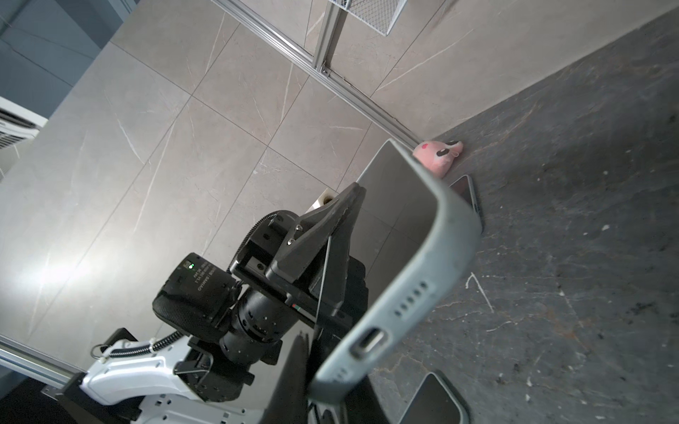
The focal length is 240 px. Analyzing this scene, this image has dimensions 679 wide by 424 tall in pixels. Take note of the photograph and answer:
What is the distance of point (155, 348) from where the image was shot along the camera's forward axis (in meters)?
0.286

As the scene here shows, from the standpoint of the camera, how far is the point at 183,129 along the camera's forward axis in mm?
685

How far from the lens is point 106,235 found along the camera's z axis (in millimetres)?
631

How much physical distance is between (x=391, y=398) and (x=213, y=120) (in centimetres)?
76.4

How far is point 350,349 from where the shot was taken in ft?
0.215

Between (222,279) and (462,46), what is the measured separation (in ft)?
1.986

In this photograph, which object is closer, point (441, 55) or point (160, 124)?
point (441, 55)

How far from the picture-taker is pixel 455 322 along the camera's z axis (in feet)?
1.144

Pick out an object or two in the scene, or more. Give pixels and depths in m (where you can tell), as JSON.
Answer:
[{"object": "phone", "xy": [397, 205]}, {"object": "charging port", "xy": [369, 339], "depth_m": 0.064}]

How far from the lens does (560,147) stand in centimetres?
33.9

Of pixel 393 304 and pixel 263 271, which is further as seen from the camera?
pixel 263 271

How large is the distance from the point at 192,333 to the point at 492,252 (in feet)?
1.299

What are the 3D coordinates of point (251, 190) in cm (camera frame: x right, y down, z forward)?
(-22.2, -6.2, 71.8)

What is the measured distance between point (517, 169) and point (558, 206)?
0.107m

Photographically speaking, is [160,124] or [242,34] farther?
[242,34]

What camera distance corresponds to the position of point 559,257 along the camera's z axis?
0.272 metres

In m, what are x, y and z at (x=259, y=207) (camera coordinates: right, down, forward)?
(-0.199, -0.013, 0.721)

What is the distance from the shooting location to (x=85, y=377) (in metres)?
0.314
